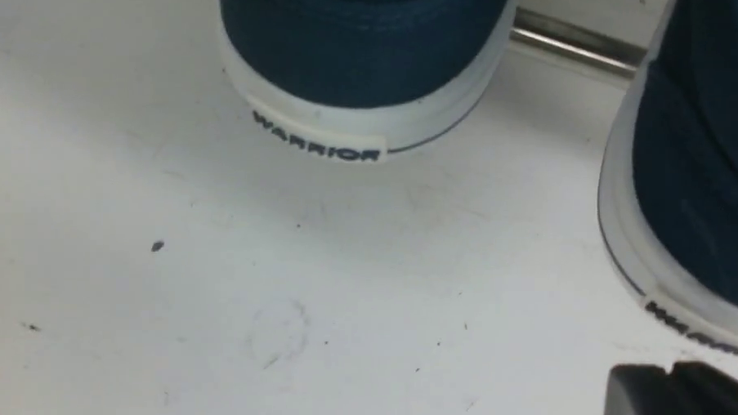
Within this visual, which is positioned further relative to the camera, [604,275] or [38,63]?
[38,63]

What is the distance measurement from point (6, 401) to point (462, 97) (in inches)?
7.11

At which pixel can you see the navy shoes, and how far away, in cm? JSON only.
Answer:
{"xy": [359, 45], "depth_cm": 15.1}

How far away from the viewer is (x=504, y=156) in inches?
10.37

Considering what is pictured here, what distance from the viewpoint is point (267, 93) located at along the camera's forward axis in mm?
170

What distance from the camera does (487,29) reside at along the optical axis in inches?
6.53

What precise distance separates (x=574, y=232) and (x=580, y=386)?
0.170ft

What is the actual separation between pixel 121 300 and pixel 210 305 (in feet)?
0.103

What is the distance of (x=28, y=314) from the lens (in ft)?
0.835

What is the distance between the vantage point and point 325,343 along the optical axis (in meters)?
0.242

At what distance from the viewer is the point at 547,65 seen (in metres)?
0.276

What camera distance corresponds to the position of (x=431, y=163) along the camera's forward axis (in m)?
0.265

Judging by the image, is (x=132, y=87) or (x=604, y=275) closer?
(x=604, y=275)

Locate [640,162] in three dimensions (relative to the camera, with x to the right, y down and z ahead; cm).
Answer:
(5.6, -0.9, 15.4)

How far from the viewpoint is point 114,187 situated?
0.889ft

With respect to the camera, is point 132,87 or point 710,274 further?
point 132,87

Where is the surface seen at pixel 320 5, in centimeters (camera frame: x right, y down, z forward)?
(-0.9, -3.8, 14.2)

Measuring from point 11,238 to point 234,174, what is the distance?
0.270 ft
